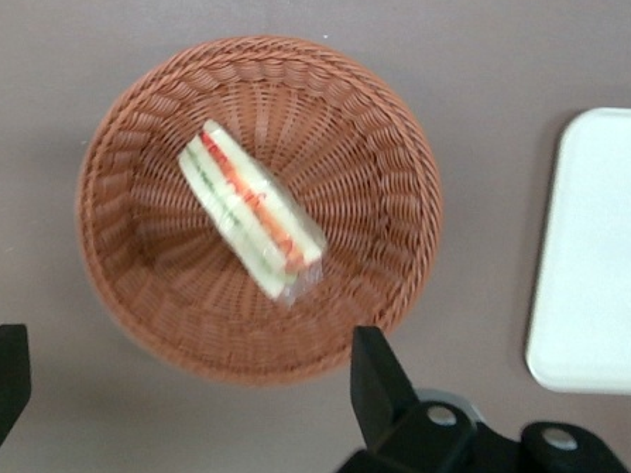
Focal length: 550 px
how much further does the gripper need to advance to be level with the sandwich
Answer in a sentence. The sandwich is 23.1 centimetres ahead.
